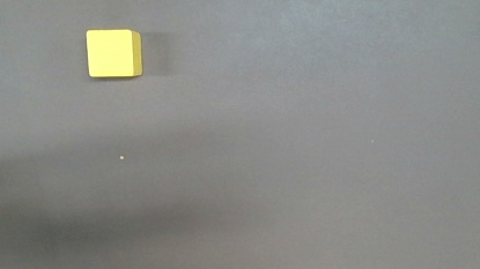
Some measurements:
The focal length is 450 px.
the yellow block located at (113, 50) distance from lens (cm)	48.2
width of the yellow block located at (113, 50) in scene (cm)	5.7
